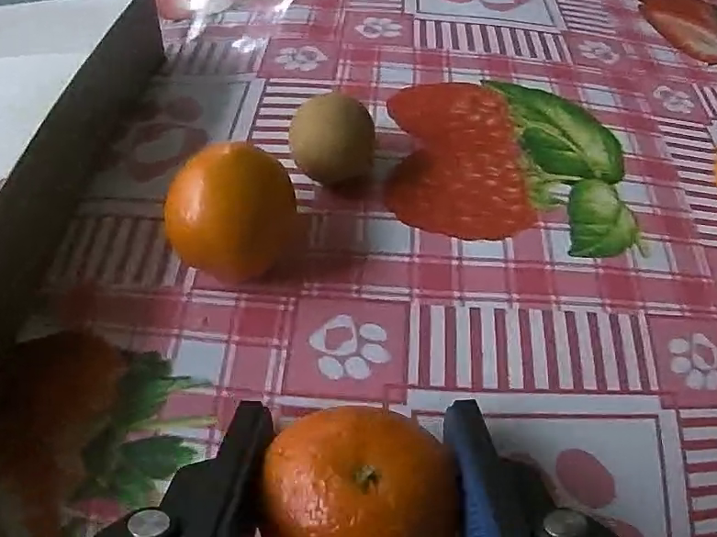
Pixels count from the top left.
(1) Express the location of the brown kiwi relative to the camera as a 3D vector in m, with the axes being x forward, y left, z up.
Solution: (0.159, 0.007, 0.038)
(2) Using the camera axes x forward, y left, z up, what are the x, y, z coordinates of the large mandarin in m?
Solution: (0.087, 0.000, -0.038)
